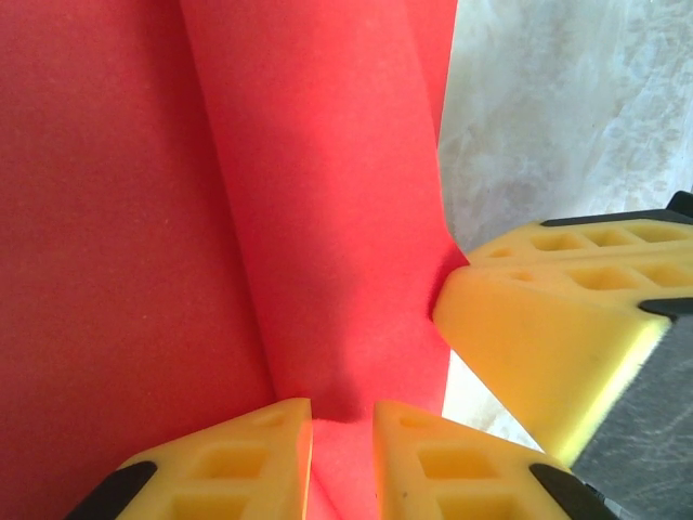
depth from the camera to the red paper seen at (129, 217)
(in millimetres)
61 mm

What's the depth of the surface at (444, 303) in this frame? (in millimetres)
98 mm

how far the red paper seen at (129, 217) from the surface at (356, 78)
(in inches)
1.7 in

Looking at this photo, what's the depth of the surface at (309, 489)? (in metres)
0.098 m

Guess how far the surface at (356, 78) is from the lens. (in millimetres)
73 mm

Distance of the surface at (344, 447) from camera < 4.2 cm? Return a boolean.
false

